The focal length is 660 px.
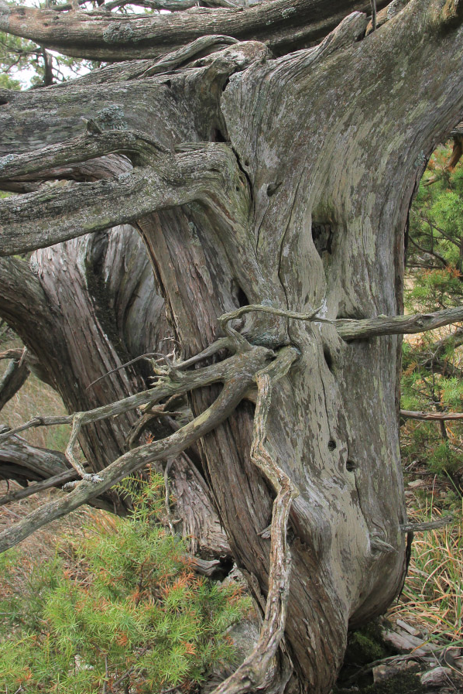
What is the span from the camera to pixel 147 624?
246 centimetres

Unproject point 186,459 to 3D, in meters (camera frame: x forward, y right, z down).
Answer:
(3.61, -0.24, 0.60)

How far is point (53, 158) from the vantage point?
6.57 feet

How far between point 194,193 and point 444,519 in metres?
1.62

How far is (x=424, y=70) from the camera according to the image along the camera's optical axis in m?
2.74

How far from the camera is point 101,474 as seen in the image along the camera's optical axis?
6.64 feet

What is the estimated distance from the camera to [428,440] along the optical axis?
5.00m

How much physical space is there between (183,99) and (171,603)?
6.42ft

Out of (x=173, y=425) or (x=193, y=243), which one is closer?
(x=193, y=243)

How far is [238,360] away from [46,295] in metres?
1.40

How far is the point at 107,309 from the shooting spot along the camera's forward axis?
3.60 meters

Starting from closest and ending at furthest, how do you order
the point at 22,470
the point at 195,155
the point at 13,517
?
the point at 195,155 → the point at 22,470 → the point at 13,517

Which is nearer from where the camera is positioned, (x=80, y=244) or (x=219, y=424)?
(x=219, y=424)

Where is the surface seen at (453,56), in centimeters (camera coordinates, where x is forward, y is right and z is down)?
(271, 94, -123)

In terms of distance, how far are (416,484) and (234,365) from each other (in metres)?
3.33

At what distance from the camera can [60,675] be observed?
2.47 meters

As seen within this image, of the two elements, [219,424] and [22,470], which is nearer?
[219,424]

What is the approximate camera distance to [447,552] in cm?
414

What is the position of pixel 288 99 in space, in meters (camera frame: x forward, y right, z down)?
(2.68, 0.24, -1.03)

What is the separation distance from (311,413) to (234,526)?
543 millimetres

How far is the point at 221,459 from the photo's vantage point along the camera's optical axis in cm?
262

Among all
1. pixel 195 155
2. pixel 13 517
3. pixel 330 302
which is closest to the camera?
pixel 195 155

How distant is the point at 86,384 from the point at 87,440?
35 centimetres
